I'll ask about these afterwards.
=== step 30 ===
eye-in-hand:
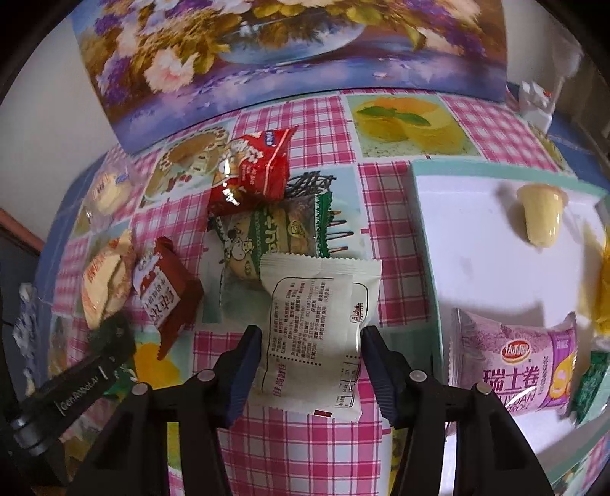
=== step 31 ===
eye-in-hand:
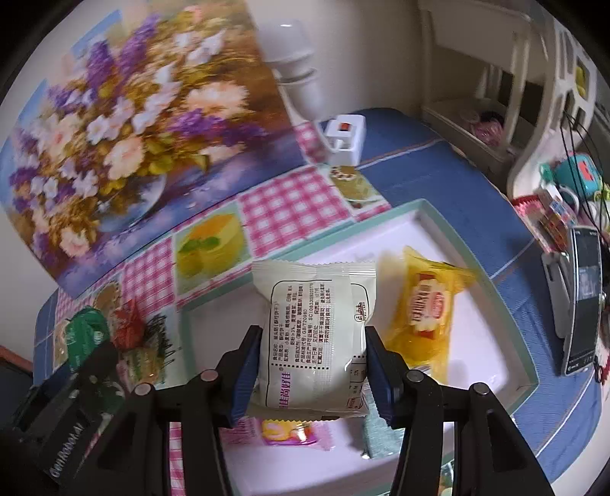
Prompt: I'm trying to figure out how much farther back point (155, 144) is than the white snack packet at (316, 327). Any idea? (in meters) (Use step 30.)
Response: Around 0.169 meters, I think.

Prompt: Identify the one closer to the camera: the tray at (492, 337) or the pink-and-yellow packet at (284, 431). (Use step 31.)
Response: The pink-and-yellow packet sits closer.

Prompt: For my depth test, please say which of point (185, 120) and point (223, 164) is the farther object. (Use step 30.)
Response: Point (185, 120), by depth.

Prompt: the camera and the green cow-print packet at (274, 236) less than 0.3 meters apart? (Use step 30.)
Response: Yes

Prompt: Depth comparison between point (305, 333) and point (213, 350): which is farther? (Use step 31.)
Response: Point (213, 350) is the farther one.

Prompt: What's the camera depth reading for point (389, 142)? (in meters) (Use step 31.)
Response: I'd say 0.330 meters.

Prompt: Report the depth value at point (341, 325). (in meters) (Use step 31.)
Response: Somewhere near 0.102 meters.

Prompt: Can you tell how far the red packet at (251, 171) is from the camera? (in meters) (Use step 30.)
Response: Around 0.129 meters.

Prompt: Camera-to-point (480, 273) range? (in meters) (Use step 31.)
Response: About 0.179 meters.

